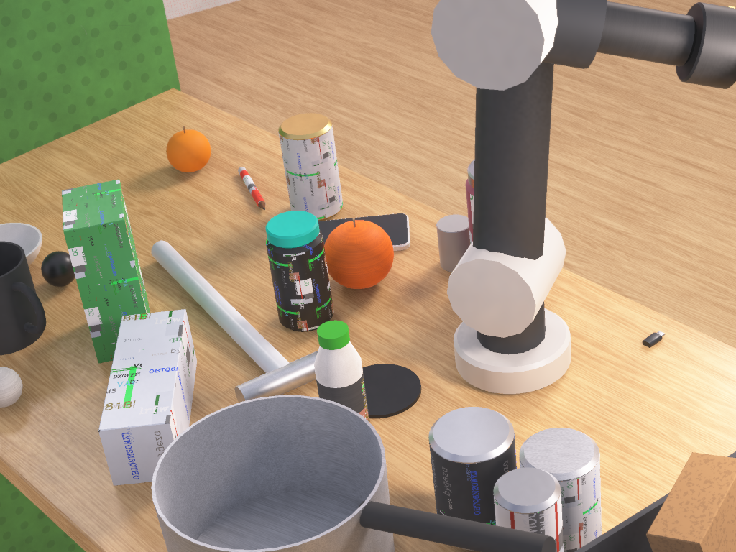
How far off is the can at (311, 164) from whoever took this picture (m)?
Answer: 1.71
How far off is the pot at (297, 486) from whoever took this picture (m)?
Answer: 1.33
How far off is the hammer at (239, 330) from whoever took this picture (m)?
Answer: 1.53
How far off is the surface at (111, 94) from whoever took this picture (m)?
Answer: 2.06
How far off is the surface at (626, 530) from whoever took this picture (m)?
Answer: 1.08
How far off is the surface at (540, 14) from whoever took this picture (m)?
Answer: 1.05
